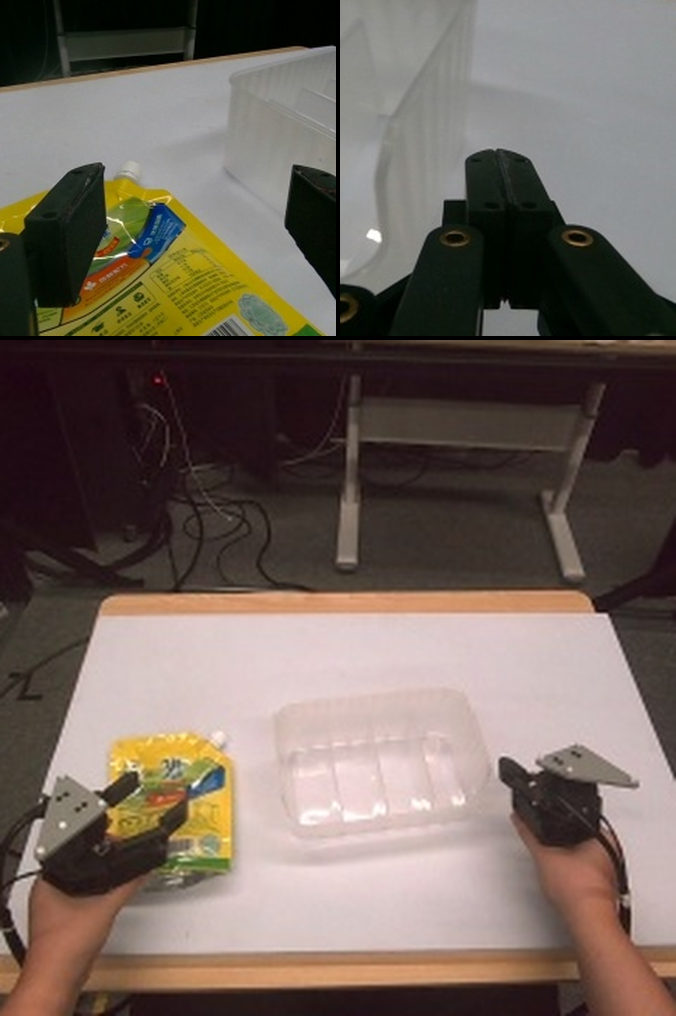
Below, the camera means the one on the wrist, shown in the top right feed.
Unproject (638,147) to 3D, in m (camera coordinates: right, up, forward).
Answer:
(0.073, 0.011, 0.216)

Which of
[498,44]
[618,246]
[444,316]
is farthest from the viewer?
[498,44]

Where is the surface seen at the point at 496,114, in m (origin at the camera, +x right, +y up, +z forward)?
(-0.008, 0.034, 0.230)

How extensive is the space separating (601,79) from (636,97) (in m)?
0.027

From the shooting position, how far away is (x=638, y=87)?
0.255m

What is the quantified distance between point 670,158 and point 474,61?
147 millimetres

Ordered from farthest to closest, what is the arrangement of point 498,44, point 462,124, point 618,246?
point 498,44 > point 462,124 > point 618,246

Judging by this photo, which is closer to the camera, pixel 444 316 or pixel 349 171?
pixel 444 316

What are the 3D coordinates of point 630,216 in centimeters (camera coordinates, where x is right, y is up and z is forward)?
(5.8, -2.3, 18.4)

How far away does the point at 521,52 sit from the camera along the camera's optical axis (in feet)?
0.914

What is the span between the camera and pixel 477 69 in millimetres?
262

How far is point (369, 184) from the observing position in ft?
0.624

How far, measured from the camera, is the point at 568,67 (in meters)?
0.268

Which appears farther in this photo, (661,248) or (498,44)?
(498,44)

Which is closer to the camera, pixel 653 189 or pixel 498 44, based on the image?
pixel 653 189

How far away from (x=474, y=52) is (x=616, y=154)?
5.26 inches

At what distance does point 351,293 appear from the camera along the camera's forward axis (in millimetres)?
53

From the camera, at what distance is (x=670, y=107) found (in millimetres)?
242

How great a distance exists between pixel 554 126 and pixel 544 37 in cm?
10.6

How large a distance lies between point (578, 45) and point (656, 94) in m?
0.073

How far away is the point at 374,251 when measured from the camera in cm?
16.4

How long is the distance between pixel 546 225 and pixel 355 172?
0.500ft

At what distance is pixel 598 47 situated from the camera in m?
0.288
